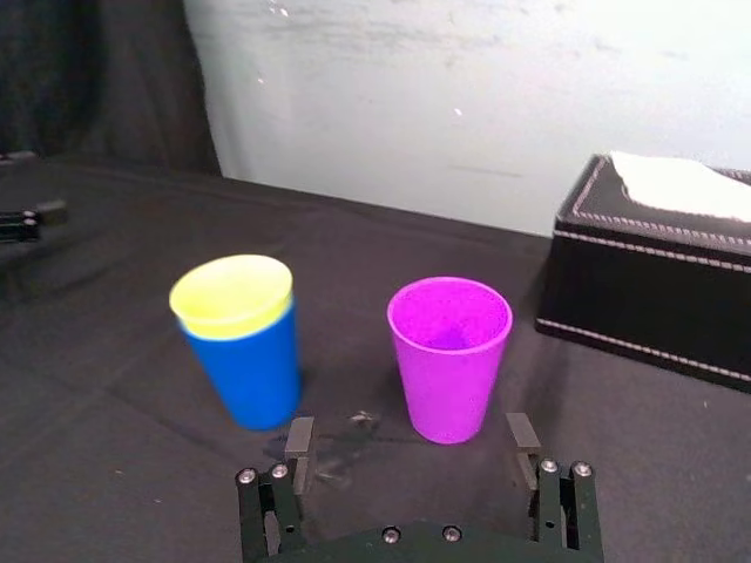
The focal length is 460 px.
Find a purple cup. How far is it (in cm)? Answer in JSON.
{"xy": [448, 353], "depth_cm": 21.6}
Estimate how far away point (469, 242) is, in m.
0.460
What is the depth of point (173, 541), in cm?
23.1
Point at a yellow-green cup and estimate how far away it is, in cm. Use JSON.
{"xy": [231, 294], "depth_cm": 28.2}
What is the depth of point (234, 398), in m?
0.264
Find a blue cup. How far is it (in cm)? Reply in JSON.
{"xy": [252, 370], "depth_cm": 24.7}
